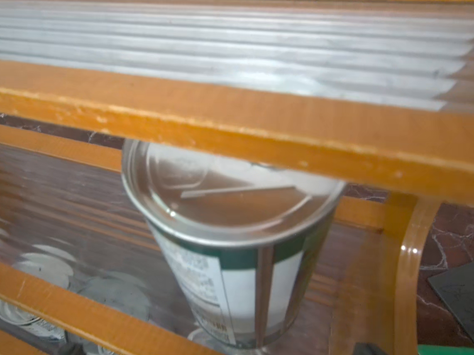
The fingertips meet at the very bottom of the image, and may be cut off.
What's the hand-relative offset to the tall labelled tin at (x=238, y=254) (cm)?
right by 1 / up by 4 / back by 0
